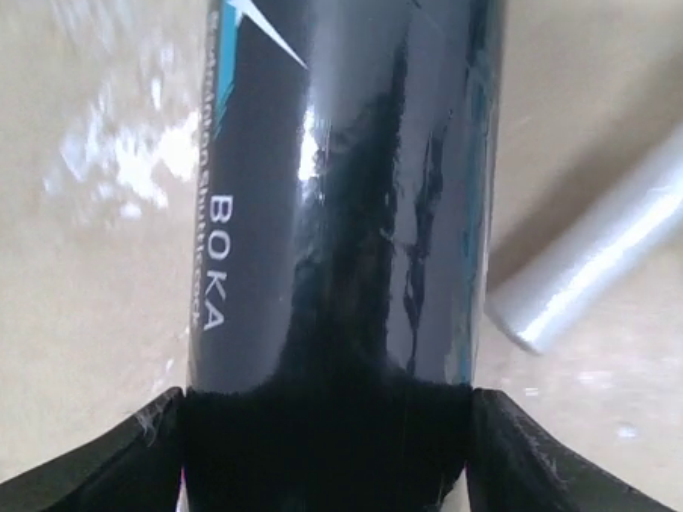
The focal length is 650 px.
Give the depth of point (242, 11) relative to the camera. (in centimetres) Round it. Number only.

12

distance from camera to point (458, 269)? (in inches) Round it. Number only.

5

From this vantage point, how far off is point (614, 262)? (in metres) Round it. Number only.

0.22

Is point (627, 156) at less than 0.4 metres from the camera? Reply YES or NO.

YES

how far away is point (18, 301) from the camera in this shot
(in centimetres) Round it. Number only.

28

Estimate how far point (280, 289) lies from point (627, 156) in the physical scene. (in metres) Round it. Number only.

0.17

